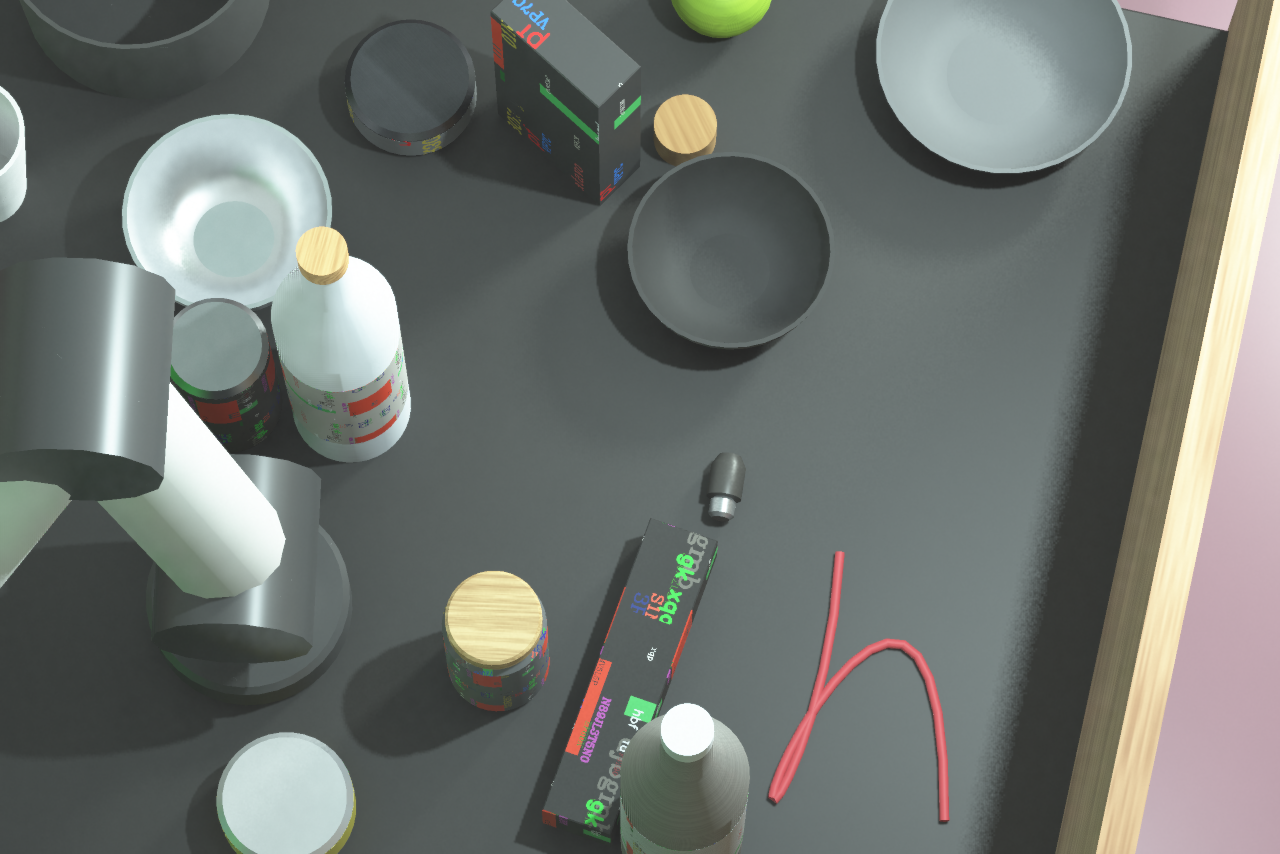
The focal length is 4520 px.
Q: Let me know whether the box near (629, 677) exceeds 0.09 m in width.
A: no
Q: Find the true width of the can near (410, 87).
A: 0.08 m
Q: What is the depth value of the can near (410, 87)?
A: 2.93 m
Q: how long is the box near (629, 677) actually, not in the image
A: 0.20 m
